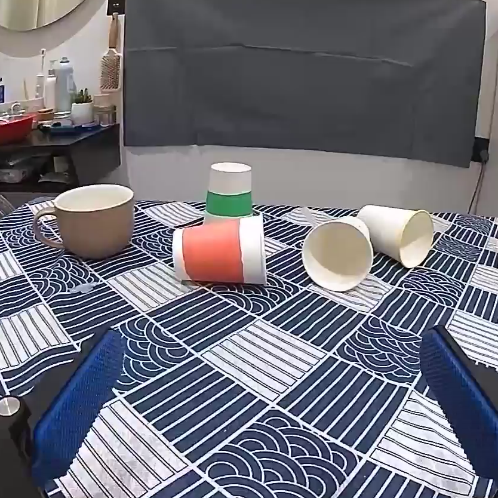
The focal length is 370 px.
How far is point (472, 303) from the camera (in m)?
0.363
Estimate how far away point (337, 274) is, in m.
0.388
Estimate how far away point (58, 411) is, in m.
0.062
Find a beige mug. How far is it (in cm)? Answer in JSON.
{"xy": [96, 215], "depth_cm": 36.8}
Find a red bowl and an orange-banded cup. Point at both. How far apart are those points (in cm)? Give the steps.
Red bowl: pixel (9, 132), depth ≈ 78.9 cm
Orange-banded cup: pixel (222, 250), depth ≈ 34.8 cm
Gap across the image ≈ 70.9 cm
Depth gap = 78.9 - 34.8 = 44.1 cm
Distance = √(gap across the image² + depth gap²) = √(70.9² + 44.1²) = 83.5 cm
